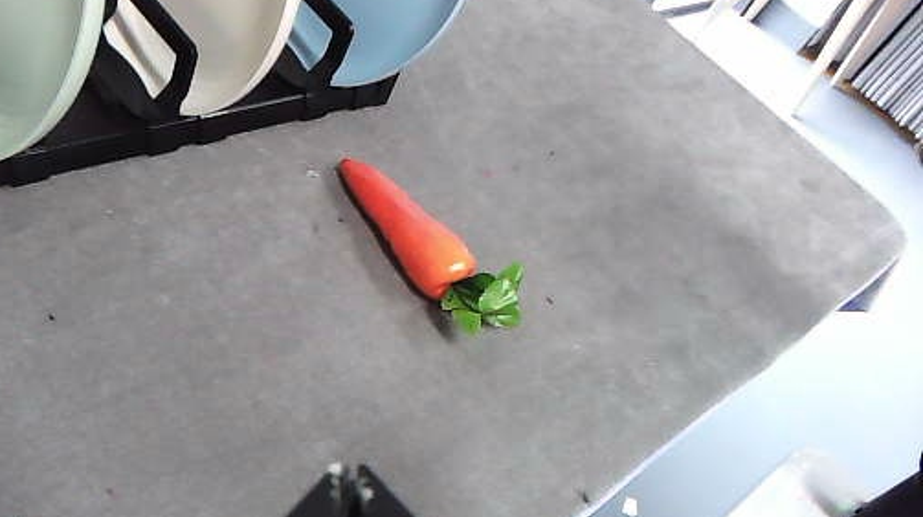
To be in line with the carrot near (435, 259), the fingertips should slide 5.7 centimeters to the right.
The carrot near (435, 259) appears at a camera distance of 55.0 centimeters.
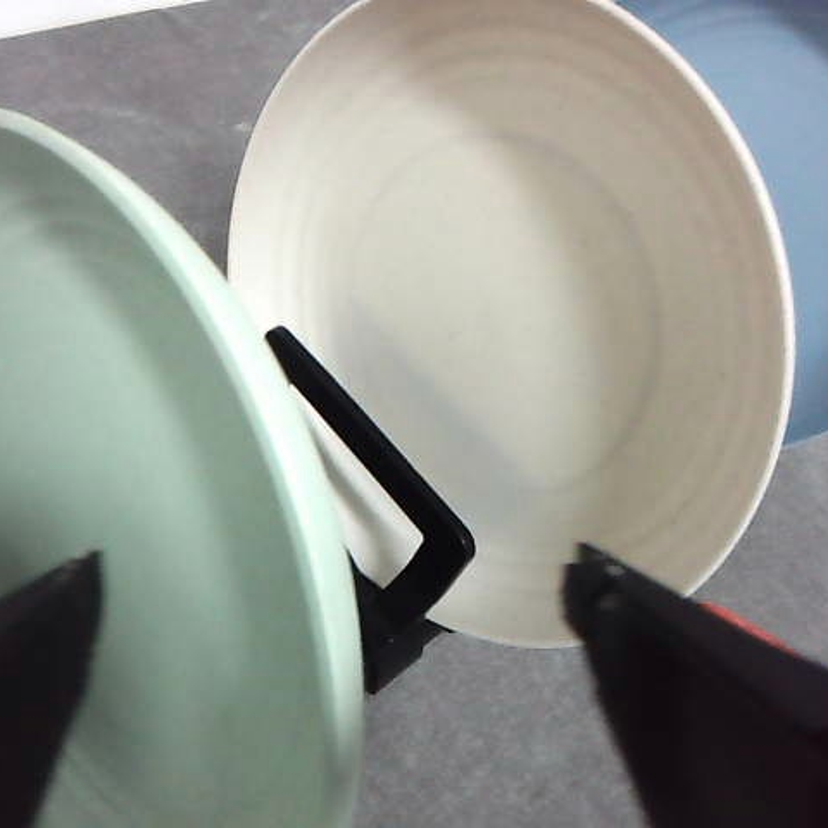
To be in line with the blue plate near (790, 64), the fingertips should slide 18.1 centimeters to the right.
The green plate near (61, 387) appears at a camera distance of 19.5 centimeters.
